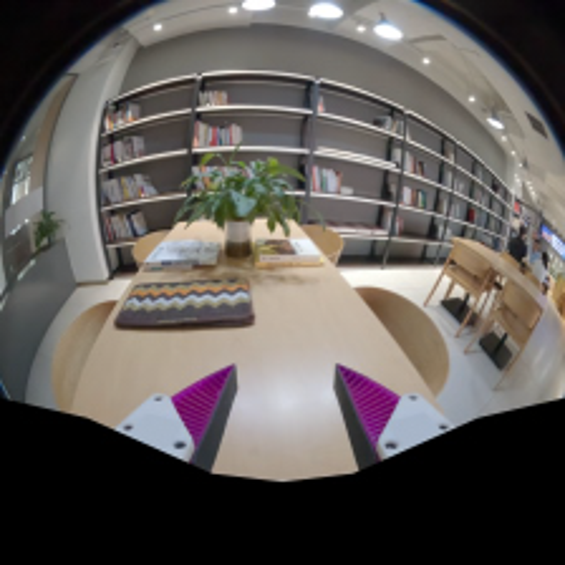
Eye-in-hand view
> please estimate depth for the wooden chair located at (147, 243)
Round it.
It's roughly 101cm from the lens.
